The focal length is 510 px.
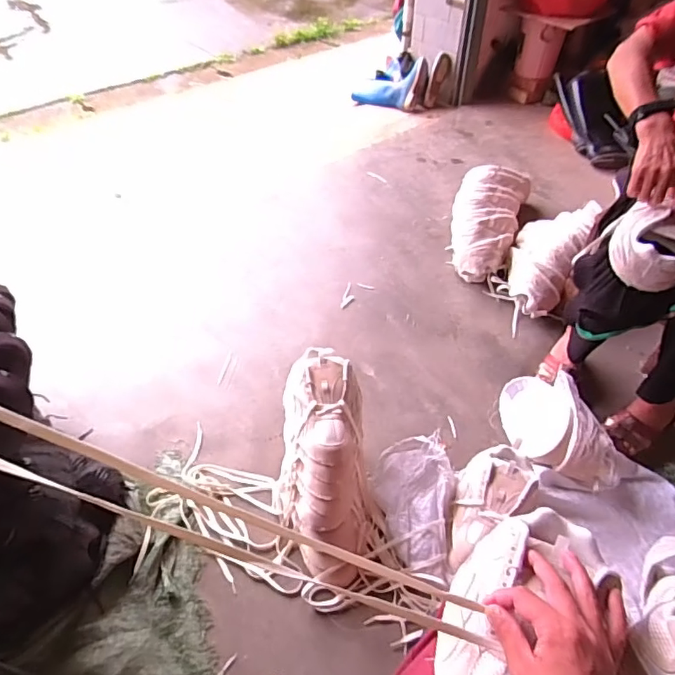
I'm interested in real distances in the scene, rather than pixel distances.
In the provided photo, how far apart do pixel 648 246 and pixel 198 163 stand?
169.3cm

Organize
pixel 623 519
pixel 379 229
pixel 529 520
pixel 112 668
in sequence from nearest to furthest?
pixel 529 520
pixel 112 668
pixel 623 519
pixel 379 229

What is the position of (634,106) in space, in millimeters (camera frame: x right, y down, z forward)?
(521, -405, 891)

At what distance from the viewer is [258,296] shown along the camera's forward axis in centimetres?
149.1

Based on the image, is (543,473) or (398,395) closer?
(543,473)

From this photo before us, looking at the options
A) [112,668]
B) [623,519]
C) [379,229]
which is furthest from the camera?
[379,229]

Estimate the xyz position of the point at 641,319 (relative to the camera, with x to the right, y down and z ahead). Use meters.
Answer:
(0.569, -0.034, 0.951)

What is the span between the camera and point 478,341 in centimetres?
138.2

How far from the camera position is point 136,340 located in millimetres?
1379

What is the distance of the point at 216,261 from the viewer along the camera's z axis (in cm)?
162.1

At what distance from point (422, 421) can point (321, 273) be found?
57.3 centimetres

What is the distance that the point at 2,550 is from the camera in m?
0.79

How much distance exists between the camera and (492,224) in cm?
152.7

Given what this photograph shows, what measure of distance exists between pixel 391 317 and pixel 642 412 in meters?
0.66

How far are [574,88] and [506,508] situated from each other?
6.061 feet

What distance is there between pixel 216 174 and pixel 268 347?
37.17 inches

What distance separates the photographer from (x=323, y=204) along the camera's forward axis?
5.809 ft

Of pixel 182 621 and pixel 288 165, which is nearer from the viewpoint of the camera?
pixel 182 621

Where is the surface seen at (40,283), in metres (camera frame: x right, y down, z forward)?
(-0.879, -0.161, 1.504)

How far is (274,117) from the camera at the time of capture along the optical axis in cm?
238.1

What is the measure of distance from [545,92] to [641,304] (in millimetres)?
1749

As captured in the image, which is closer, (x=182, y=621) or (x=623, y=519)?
(x=182, y=621)

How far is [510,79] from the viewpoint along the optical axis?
7.537ft
